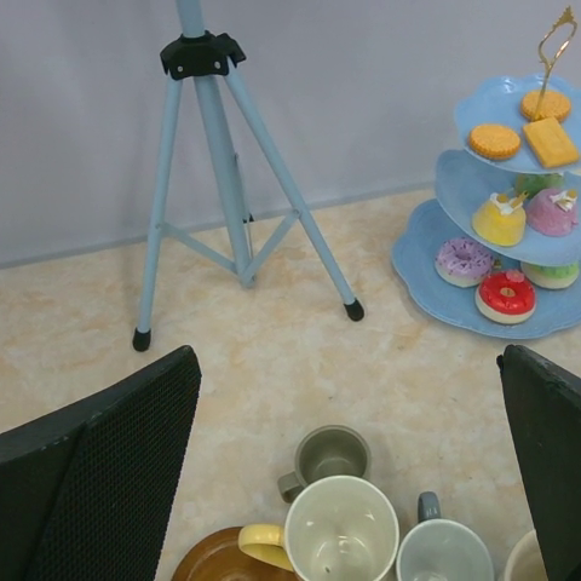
Operator: Is the yellow mug located at 335,539 on the gripper's right or left side?
Robot: left
Operator: Is the yellow cake located at 500,218 on the gripper's right or left side?
Robot: right
Operator: At what distance from the camera does the yellow mug located at 335,539 appear? (in centimetres) Number only.
Robot: 45.6
Operator: How far away from the viewer does the yellow cake located at 500,218 sit? (in centimetres) Number only.
Robot: 53.6
